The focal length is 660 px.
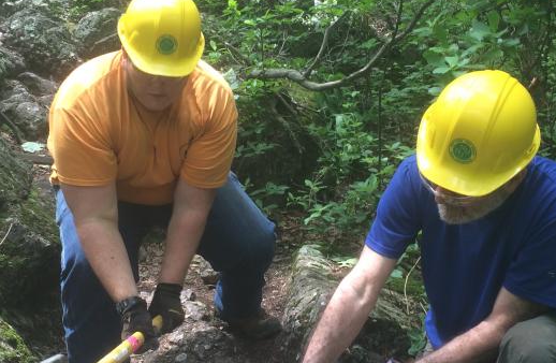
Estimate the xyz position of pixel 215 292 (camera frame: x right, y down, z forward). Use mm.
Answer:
(-380, 672, 3971)

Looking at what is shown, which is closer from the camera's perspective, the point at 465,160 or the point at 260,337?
the point at 465,160

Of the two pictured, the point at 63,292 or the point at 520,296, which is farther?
the point at 63,292

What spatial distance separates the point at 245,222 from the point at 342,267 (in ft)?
3.24

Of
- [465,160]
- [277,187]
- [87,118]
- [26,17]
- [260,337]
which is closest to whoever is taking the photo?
[465,160]

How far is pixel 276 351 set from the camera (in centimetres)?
351

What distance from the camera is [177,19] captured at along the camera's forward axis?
2.69m

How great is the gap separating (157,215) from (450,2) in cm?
181

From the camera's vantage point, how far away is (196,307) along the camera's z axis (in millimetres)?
3883

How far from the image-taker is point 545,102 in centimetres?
351

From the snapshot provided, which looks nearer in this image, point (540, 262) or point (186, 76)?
point (540, 262)

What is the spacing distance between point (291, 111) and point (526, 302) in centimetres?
336

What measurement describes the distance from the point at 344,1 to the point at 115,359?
299cm

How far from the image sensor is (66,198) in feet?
9.02

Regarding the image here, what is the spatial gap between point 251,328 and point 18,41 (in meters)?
4.41

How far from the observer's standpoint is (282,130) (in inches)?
200

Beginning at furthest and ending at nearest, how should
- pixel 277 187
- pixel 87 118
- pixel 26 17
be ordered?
pixel 26 17 → pixel 277 187 → pixel 87 118

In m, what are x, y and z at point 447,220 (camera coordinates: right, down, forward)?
(0.59, 0.14, 2.30)

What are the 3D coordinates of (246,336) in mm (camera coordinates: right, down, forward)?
(-175, 857, 3626)

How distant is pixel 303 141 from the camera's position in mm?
5233

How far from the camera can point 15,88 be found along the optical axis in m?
5.66

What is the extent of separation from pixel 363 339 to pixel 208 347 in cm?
90

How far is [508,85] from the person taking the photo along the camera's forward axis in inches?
85.9
